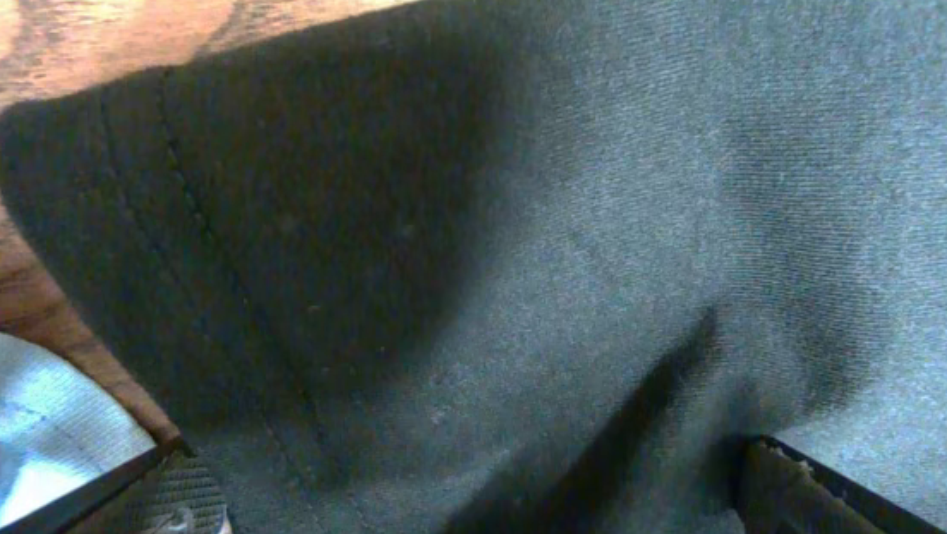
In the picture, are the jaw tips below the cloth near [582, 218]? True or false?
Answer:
true
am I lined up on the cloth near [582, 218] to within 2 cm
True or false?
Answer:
false
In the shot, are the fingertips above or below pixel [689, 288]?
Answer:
below
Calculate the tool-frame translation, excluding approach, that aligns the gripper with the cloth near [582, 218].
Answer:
1.5 cm right, 4.1 cm up
